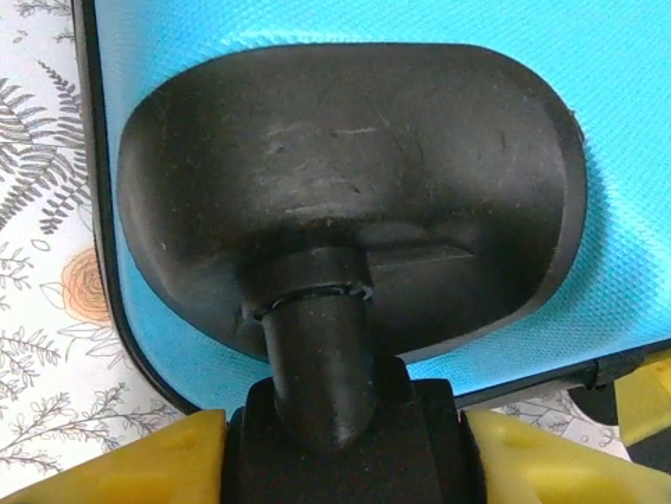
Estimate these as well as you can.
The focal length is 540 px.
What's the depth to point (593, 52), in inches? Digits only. 3.4
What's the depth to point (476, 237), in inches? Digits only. 3.0
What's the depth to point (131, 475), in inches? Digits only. 2.9
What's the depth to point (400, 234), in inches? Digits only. 2.8
